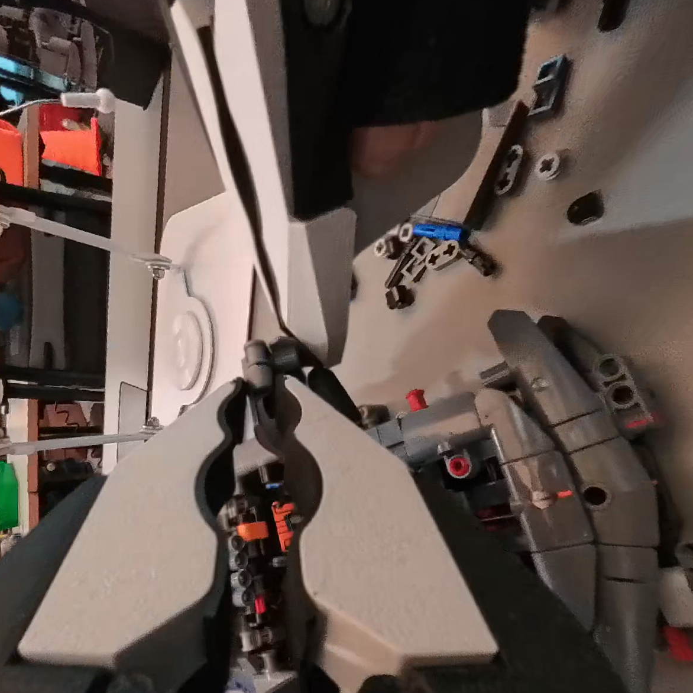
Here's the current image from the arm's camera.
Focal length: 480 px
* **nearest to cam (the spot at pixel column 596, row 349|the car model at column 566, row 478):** the car model at column 566, row 478
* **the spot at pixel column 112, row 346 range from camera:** 555 mm
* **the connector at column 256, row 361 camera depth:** 142 mm
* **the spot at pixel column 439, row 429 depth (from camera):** 149 mm
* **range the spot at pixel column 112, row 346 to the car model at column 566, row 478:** 549 mm
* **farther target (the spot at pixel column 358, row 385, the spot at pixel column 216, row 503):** the spot at pixel column 358, row 385
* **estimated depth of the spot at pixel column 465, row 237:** 204 mm
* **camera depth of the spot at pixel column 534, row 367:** 143 mm
